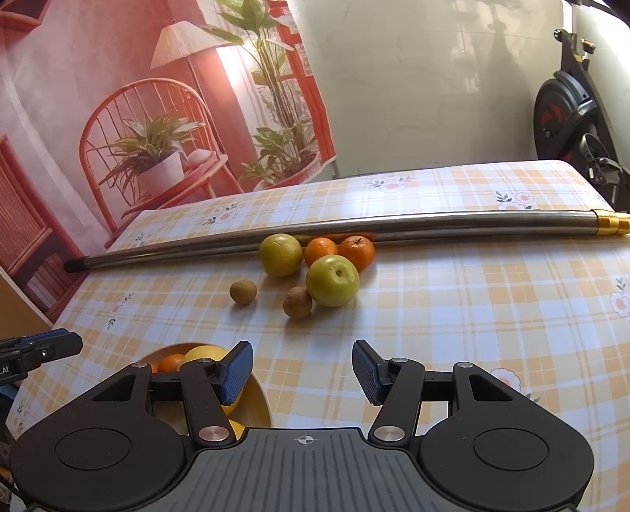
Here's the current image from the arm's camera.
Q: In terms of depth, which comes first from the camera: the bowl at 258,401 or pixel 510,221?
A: The bowl at 258,401, I think.
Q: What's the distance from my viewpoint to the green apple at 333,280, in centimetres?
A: Approximately 25.3cm.
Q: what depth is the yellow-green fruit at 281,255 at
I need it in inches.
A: Roughly 12.0in from the viewpoint.
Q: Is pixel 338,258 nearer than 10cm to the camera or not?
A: no
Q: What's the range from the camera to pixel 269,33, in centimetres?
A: Somewhere near 84.1cm.
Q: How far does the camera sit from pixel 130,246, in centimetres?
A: About 52.0cm.
